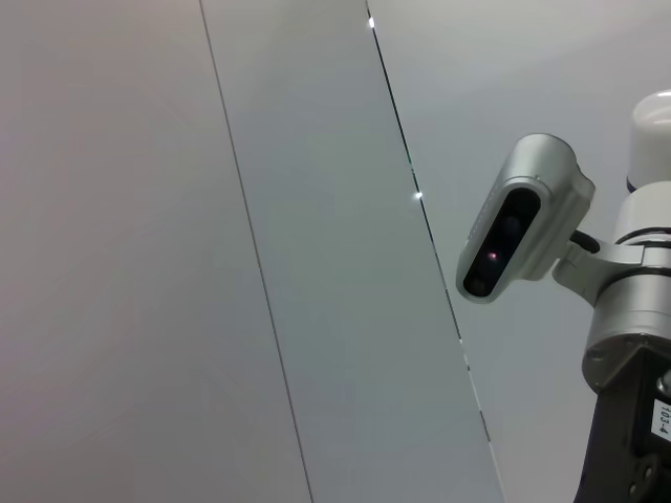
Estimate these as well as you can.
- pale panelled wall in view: yes
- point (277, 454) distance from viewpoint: 59.3 cm
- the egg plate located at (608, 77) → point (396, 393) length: not in the image
